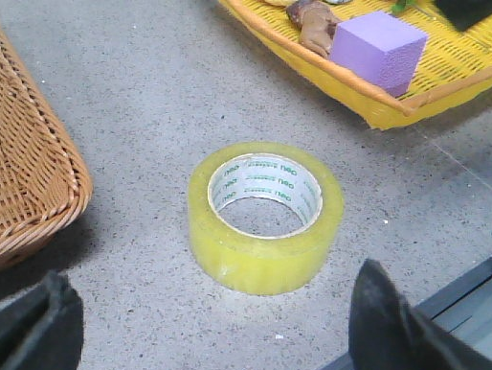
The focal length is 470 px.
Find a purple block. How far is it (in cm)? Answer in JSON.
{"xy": [376, 45], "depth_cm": 40.7}
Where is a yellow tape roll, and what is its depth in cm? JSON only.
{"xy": [253, 264], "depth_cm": 30.5}
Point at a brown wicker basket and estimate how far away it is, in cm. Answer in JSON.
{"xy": [7, 181], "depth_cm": 37.2}
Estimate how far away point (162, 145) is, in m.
0.43
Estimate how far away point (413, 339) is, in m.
0.08
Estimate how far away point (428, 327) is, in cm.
8.5
